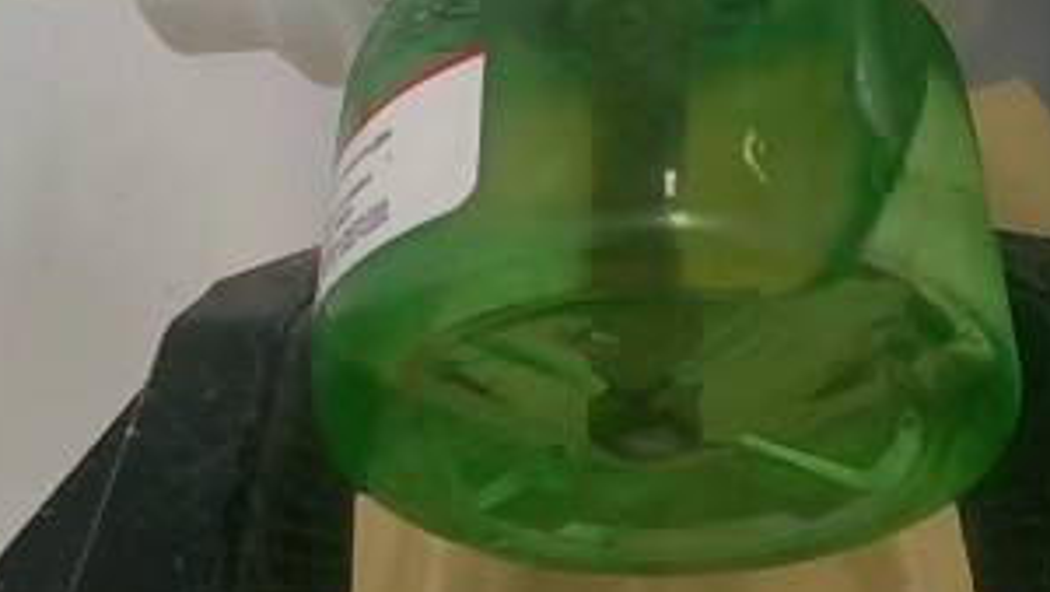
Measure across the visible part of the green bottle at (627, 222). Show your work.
True span: about 3.7 cm
Endpoints: (330, 222), (988, 222)
Span in the image = 988 - 330 = 658 px
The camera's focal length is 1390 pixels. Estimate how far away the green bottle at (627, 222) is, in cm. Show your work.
Depth = focal length * true span / span in the image = 1390 * 3.7 / 658 = 7.8 cm
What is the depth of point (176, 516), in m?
0.068
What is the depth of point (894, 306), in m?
0.071
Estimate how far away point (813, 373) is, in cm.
7.6
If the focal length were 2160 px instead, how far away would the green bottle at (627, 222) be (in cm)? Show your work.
Depth = focal length * true span / span in the image = 2160 * 3.7 / 658 = 12.1 cm
